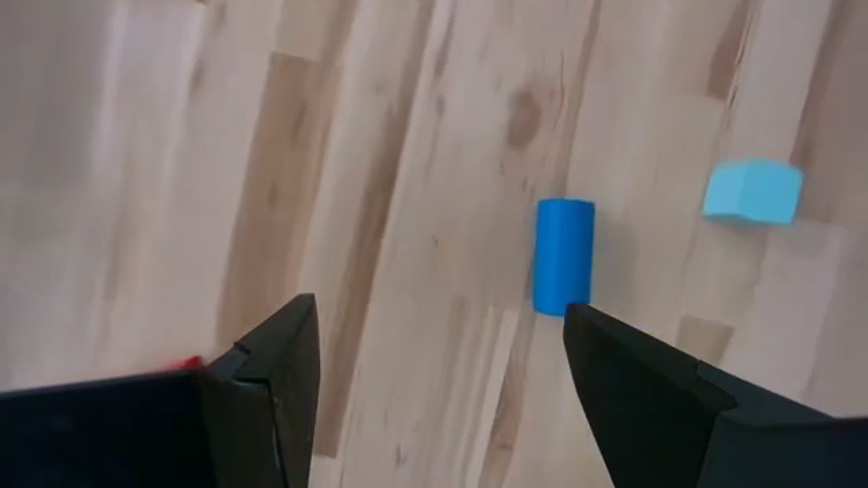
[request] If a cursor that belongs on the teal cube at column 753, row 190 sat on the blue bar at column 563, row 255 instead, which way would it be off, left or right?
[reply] left
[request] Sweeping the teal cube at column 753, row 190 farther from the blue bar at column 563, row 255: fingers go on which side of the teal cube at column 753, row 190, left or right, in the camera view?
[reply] left
